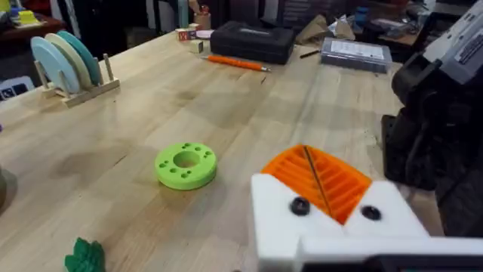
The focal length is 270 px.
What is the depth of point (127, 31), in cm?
235.3
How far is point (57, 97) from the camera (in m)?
0.559
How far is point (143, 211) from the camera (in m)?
0.344
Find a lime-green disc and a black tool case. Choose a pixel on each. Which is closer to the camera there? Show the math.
Lime-green disc: pixel (185, 165), depth ≈ 41.2 cm
Black tool case: pixel (240, 41), depth ≈ 78.1 cm
Comparison: 41.2 < 78.1
Closer: lime-green disc
